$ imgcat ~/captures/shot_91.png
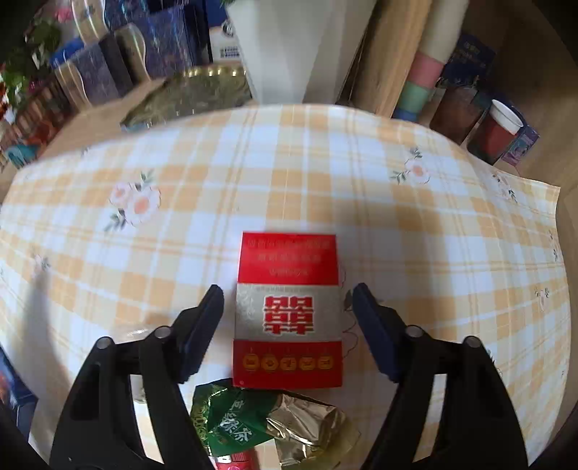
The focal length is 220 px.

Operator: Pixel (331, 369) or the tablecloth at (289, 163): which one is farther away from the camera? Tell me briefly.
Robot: I'd go with the tablecloth at (289, 163).
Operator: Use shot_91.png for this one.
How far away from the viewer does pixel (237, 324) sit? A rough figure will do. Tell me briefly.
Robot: Pixel (237, 324) sits about 104 mm away.
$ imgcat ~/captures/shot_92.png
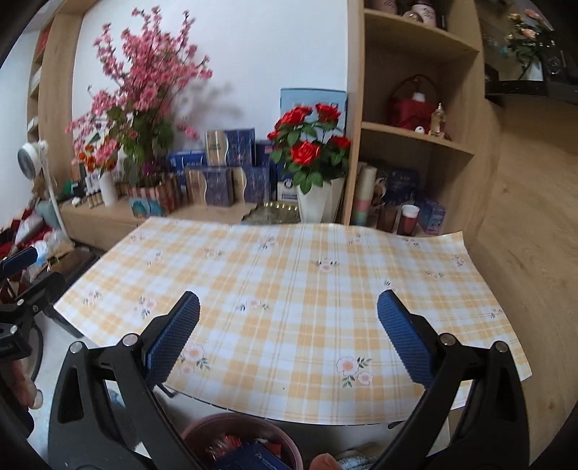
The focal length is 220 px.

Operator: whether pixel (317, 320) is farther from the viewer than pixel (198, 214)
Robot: No
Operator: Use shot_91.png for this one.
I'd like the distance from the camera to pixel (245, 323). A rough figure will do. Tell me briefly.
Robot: It's about 104 mm away.
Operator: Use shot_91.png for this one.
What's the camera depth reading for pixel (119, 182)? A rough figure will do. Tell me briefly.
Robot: I'd say 170 mm.
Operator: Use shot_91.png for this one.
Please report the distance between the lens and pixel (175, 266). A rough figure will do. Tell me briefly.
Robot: It's about 139 mm away.
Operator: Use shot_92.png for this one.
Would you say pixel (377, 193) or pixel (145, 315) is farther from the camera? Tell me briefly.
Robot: Looks like pixel (377, 193).
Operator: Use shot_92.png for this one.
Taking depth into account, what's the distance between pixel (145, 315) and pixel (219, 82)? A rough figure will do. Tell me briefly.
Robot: That's roughly 1024 mm.
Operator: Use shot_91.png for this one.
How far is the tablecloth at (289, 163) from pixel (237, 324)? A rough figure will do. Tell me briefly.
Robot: Best guess: 136 mm.
